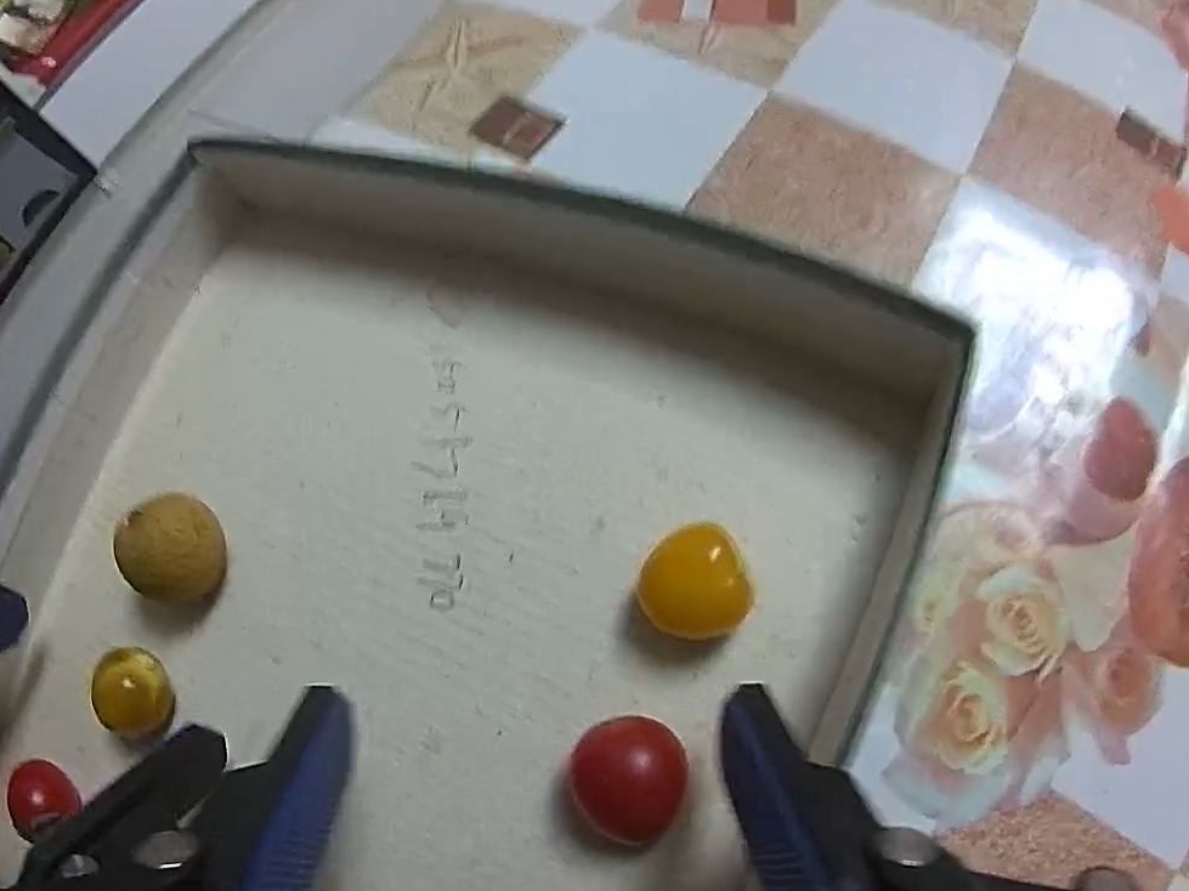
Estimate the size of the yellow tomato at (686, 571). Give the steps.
Real size ≈ 2.1 cm
Edge pixels: (672, 533), (711, 638)
Size in pixels = √((711 - 672)² + (638 - 533)²) = 112 px
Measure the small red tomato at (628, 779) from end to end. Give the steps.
Real size ≈ 2.2 cm
Edge pixels: (568, 779), (686, 779)
Size in pixels = 686 - 568 = 118 px
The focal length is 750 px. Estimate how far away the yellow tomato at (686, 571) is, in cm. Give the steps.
Depth = focal length × real size / size in pixels = 750 × 2.1 / 112 = 14.1 cm
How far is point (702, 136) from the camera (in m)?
0.186
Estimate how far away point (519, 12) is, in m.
0.216
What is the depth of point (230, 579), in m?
0.174
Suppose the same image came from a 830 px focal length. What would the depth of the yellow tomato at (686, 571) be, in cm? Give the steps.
Depth = focal length × real size / size in pixels = 830 × 2.1 / 112 = 15.6 cm
